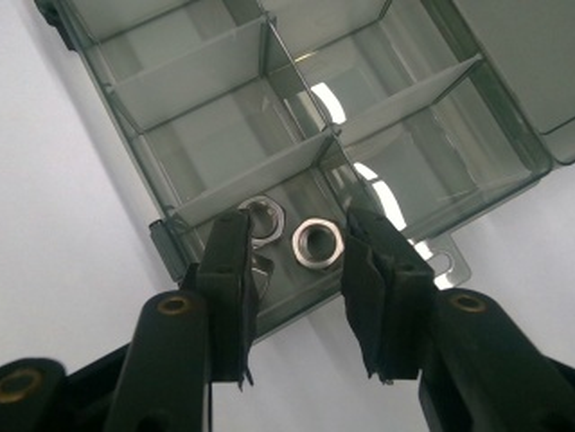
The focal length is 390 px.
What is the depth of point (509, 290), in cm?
17.4
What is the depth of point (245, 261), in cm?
7.9
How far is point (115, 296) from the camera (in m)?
0.164
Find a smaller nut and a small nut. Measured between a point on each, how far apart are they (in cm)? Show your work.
Smaller nut: at (317, 238), depth ≈ 16.5 cm
Small nut: at (266, 211), depth ≈ 16.4 cm
Difference across the image ≈ 2.4 cm
Depth difference = 16.5 − 16.4 = 0.1 cm
Total distance = √(difference across the image² + depth difference²) = √(2.4² + 0.1²) = 2.4 cm
